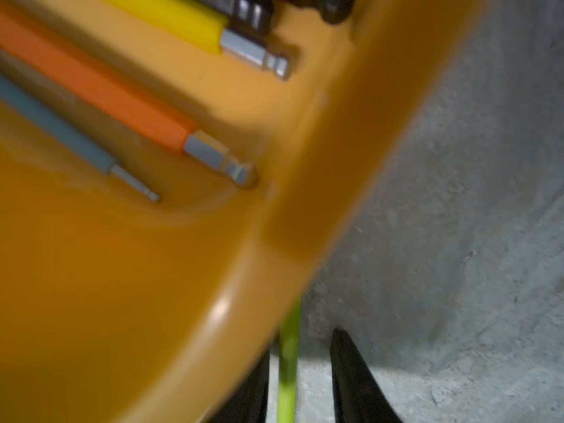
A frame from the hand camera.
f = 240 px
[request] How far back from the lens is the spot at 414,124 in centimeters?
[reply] roughly 7.1 cm
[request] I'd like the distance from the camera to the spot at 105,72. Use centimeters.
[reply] roughly 7.1 cm
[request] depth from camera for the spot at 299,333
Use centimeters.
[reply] roughly 9.5 cm
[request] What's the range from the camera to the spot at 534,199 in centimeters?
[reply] roughly 7.6 cm
